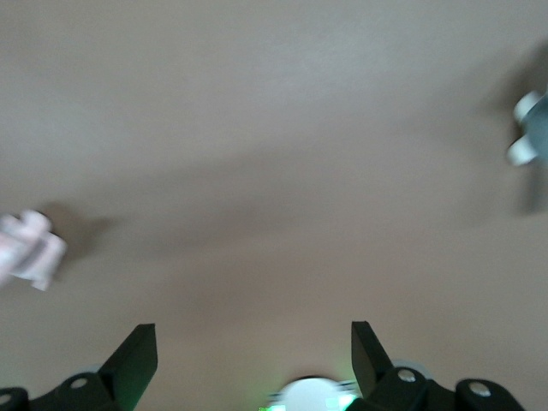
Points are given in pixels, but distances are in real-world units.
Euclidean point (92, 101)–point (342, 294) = 57.8 centimeters
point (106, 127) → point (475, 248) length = 71.4 centimeters
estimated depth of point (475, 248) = 63.0 centimeters
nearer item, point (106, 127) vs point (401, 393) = point (401, 393)
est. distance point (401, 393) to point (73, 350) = 81.8 centimeters
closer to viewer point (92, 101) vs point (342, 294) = point (92, 101)
